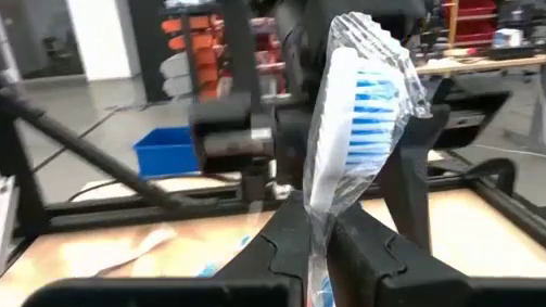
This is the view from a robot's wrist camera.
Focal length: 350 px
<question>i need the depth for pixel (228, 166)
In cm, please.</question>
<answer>That's 21.2 cm.</answer>
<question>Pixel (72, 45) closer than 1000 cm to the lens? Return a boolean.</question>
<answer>True</answer>
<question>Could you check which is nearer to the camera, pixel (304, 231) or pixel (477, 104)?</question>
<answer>I'd say pixel (304, 231).</answer>
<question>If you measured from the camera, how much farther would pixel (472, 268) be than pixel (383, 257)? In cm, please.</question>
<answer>Roughly 35.8 cm.</answer>
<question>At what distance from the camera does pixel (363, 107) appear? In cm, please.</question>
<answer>Somewhere near 8.0 cm.</answer>
